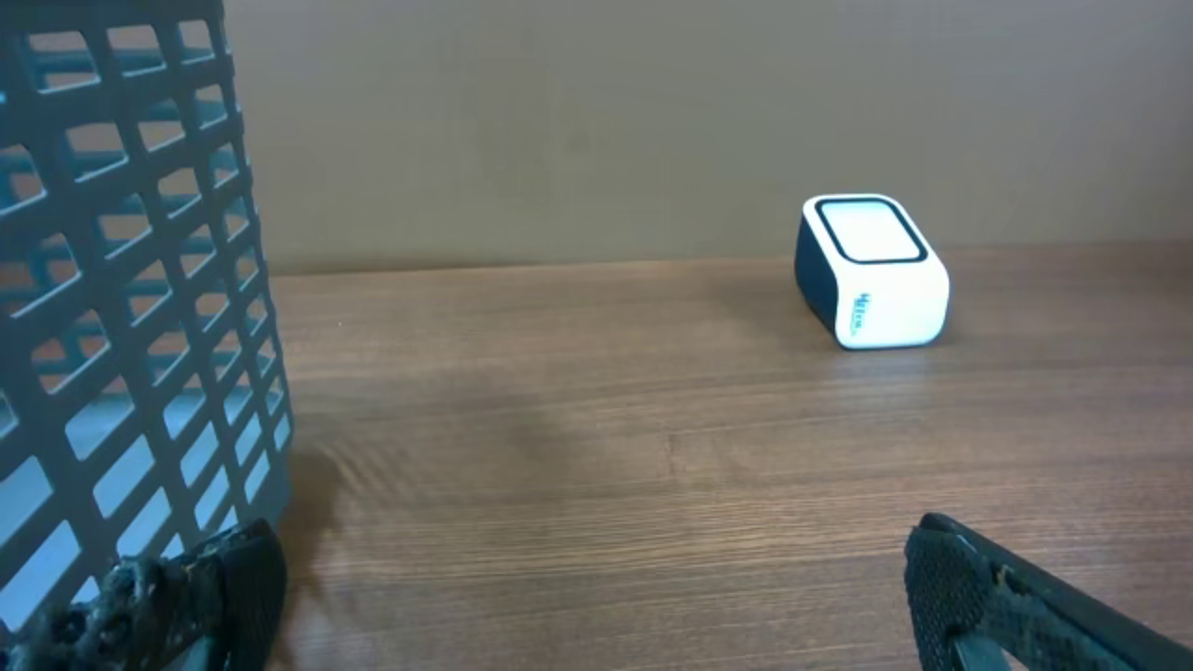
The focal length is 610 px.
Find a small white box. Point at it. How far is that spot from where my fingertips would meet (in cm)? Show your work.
Where the fingertips would meet: at (594, 551), depth: about 9.5 cm
Small white box: at (871, 276), depth: about 45.0 cm
Ahead = object depth - fingertip depth = 45.0 - 9.5 = 35.5 cm
Right of the fingertips: about 20.3 cm
Down from the fingertips: about -7.9 cm
Straight-line distance = sqrt(ahead^2 + right^2 + down^2) = sqrt(35.5^2 + 20.3^2 + (-7.9)^2) = 41.7 cm
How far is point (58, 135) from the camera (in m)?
0.16
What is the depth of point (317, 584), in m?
0.29
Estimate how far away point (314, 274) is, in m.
0.61
